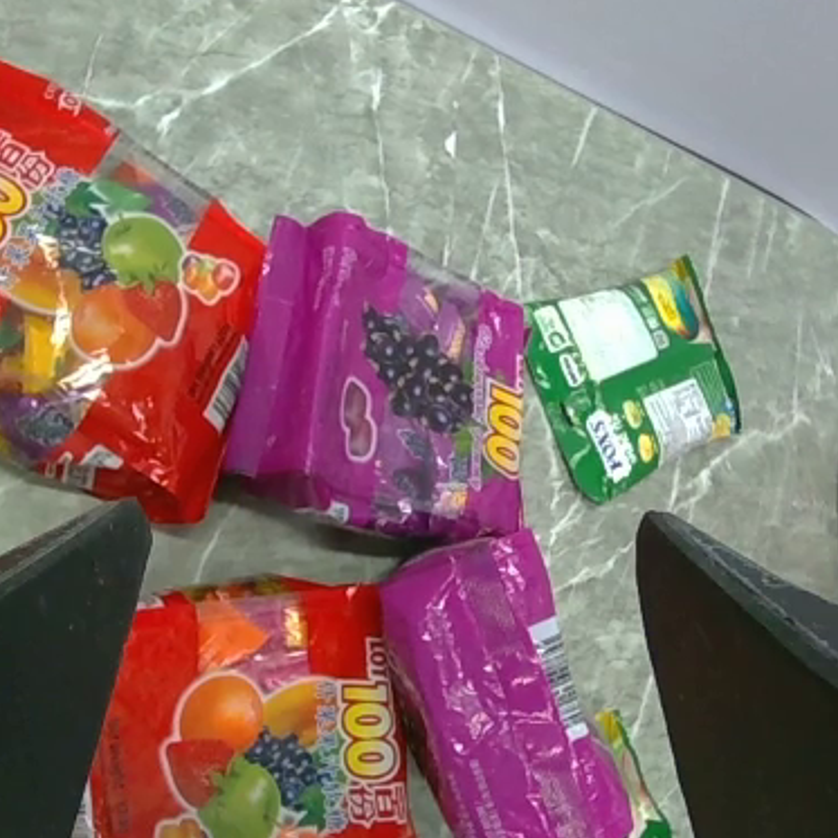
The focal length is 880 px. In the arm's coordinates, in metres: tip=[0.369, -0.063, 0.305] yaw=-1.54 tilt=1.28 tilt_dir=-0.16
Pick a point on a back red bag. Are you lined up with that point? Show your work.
Back red bag: pixel (16, 270)
Going straight down, the gripper lands at: (47, 648)
Offset right in the image ≈ -0.046 m
Offset up in the image ≈ 0.139 m
Image right, in the arm's axes = (cos(yaw), sin(yaw)) = (cos(-1.54), sin(-1.54)) = (0.031, -1.000)
Image up, in the arm's axes = (-sin(yaw), cos(yaw)) = (1.000, 0.031)
Move = offset right · image right + offset up · image up = -0.046 · (0.031, -1.000) + 0.139 · (1.000, 0.031) = (0.138, 0.050) m
New position = tip + move = (0.369, -0.063) + (0.138, 0.050) = (0.507, -0.013) m
Distance to move = √(0.138² + 0.050²) = 0.147 m
Lined up (within 0.02 m)? 0.147 ≥ 0.02, so no
